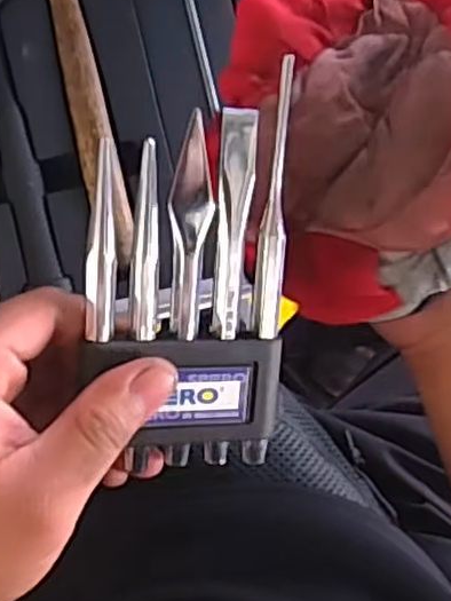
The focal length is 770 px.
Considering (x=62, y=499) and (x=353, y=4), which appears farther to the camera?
(x=353, y=4)

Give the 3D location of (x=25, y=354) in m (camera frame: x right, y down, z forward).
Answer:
(-0.067, 0.018, 0.257)

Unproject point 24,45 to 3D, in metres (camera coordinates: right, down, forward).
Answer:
(-0.161, -0.205, 0.619)

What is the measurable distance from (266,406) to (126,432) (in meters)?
0.057

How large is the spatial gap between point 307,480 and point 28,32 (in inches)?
16.76

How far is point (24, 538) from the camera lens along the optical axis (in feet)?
0.791

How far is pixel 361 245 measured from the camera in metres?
0.314

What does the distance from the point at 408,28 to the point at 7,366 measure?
21.9cm

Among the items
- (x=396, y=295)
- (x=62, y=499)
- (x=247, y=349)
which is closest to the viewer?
(x=62, y=499)

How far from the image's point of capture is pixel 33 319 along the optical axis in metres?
0.259

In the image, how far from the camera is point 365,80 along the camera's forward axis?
0.323 meters

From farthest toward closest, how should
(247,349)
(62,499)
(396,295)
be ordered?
1. (396,295)
2. (247,349)
3. (62,499)

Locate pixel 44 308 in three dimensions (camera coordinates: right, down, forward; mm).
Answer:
(-62, 3, 262)

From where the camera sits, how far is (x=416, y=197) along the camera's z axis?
298mm

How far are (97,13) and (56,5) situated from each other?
33mm

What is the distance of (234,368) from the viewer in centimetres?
27.9

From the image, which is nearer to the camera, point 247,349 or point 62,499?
point 62,499

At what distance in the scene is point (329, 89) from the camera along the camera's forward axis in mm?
312

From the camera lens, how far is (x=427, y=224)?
0.972 ft

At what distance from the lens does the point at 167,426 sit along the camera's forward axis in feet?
0.906

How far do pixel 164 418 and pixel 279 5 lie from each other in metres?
0.171

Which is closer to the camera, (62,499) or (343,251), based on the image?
(62,499)

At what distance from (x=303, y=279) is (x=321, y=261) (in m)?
0.011
